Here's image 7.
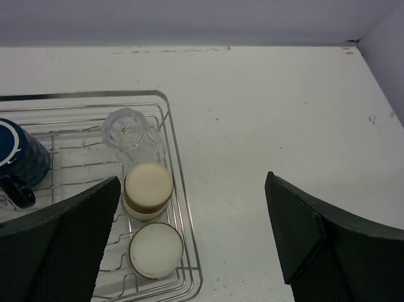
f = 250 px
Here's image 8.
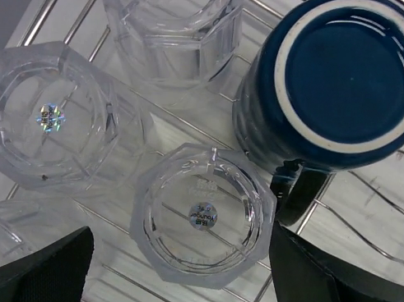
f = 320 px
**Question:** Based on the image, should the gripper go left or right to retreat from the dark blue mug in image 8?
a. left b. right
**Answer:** a

